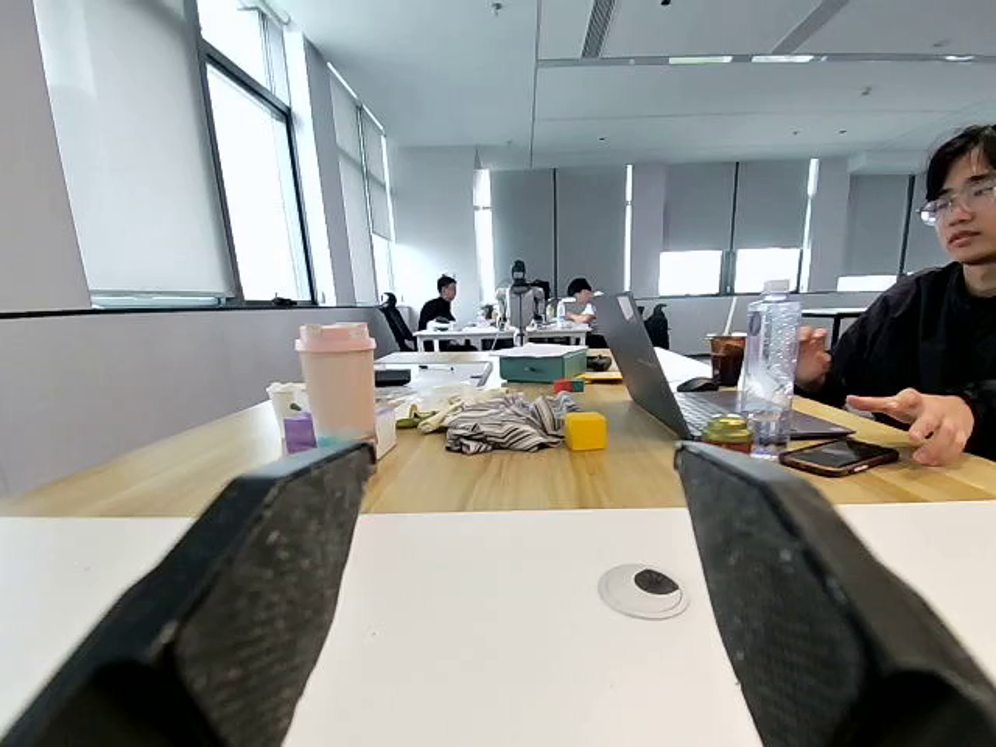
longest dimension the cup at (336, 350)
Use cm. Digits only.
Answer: 11
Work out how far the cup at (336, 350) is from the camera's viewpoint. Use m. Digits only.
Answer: 0.50
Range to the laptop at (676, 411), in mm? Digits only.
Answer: 611
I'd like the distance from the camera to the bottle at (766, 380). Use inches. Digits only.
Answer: 20
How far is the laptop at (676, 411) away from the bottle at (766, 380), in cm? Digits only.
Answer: 12
